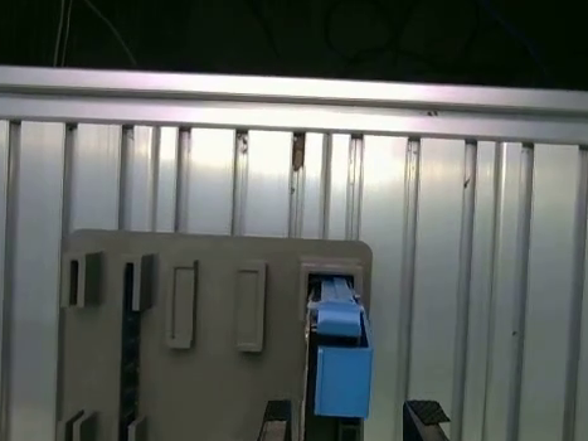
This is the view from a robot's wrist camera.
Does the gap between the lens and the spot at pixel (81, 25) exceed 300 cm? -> Nope.
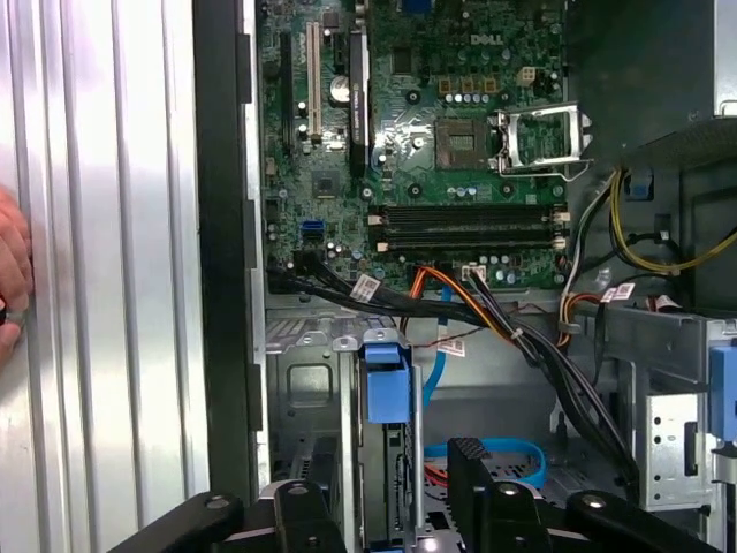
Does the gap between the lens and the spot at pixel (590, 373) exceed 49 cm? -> Nope.
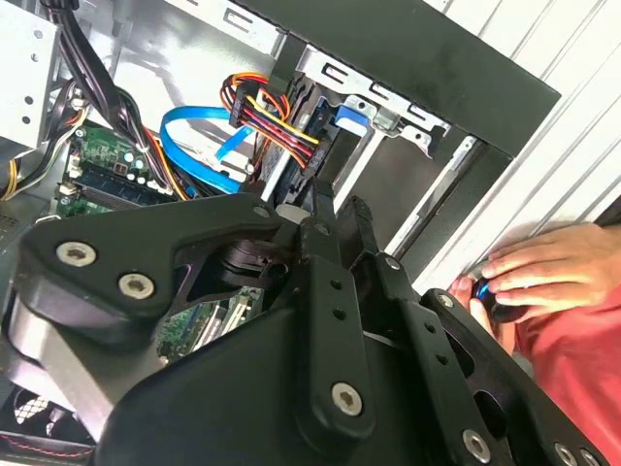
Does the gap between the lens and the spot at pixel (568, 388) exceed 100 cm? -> Nope.
